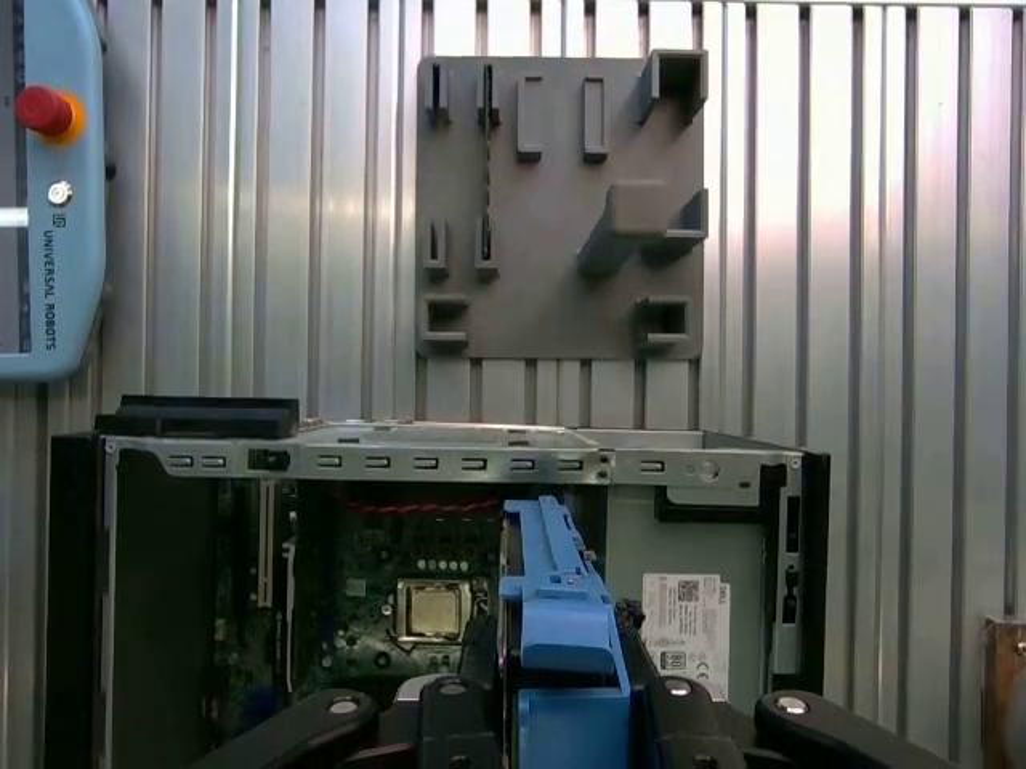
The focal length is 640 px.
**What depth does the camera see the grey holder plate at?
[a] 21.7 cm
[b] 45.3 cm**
b

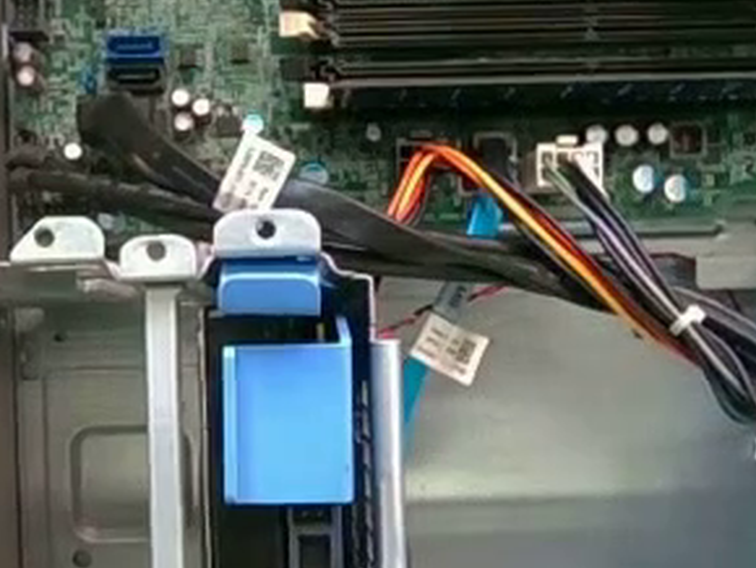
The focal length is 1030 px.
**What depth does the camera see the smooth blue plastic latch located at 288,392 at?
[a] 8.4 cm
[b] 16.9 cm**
b

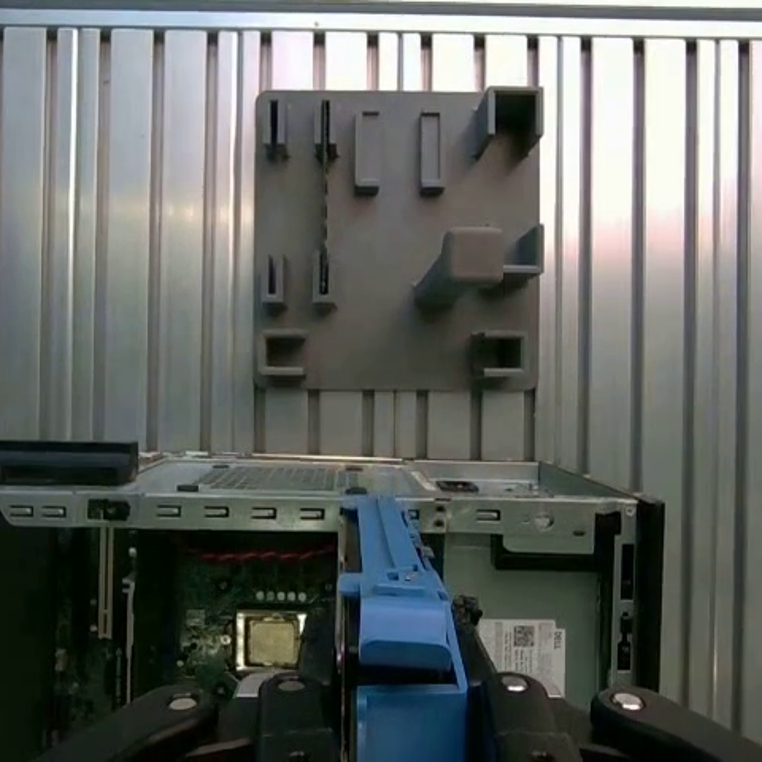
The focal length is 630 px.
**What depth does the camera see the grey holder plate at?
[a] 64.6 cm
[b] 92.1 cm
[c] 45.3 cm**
c

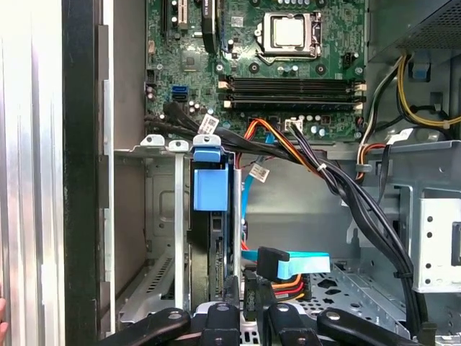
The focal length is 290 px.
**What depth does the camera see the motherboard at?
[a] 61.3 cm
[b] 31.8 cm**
b

